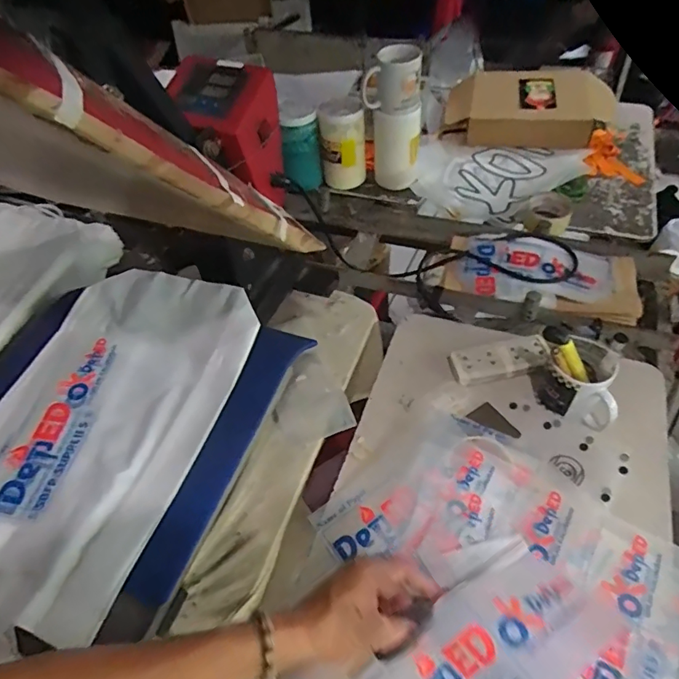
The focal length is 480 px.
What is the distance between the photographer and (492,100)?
1.06 m

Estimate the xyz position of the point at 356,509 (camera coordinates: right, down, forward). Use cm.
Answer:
(2.2, 21.9, 61.9)

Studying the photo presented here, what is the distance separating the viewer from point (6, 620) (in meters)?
0.45

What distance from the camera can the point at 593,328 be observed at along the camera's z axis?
0.62 m

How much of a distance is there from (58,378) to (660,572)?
766 mm

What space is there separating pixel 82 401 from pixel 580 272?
0.79 meters

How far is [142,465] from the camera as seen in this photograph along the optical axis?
0.53m

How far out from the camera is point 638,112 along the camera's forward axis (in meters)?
1.12

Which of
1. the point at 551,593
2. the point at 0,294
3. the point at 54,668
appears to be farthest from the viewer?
the point at 0,294

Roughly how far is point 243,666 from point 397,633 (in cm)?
13.0

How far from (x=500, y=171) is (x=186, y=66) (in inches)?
26.50

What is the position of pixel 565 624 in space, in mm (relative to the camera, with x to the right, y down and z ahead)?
(197, 248, 418)

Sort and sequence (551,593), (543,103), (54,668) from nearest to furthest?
1. (54,668)
2. (551,593)
3. (543,103)

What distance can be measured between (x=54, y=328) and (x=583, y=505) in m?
0.75

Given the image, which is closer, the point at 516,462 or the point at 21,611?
the point at 21,611

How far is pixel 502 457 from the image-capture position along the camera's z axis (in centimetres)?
62.0

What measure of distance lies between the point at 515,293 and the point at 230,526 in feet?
1.88

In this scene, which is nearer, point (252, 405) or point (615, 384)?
point (252, 405)

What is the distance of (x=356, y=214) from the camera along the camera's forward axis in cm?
99.3

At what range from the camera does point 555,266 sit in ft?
2.77

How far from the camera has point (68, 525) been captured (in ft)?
1.64

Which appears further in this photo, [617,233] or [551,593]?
[617,233]

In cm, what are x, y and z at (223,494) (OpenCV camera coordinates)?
(-12.6, 16.8, 52.1)
